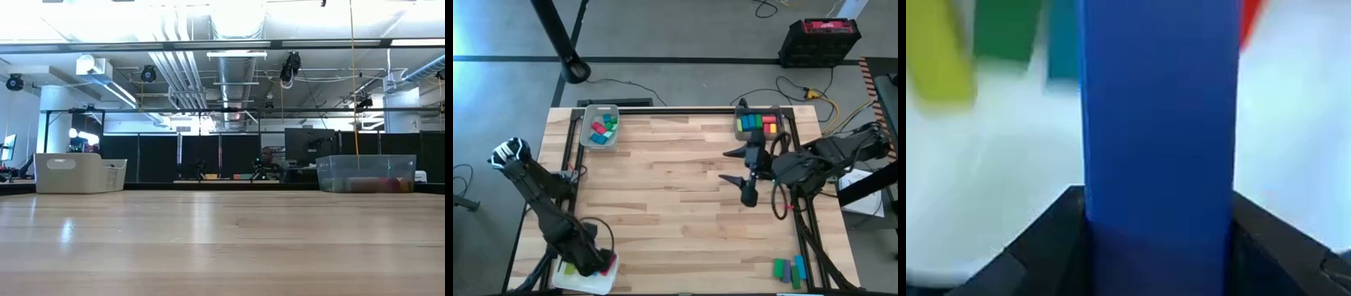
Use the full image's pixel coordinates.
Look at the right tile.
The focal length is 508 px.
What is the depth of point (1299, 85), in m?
0.245
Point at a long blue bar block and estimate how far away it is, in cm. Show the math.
Pixel: (1159, 69)
Edges: (1080, 85), (1236, 85)
Size in pixels = 1236 - 1080 = 156 px
True size ≈ 2.5 cm
Depth = focal length · true size / size in pixels = 508 · 2.5 / 156 = 8.1 cm
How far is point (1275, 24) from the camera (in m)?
0.226
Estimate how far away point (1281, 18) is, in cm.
22.4
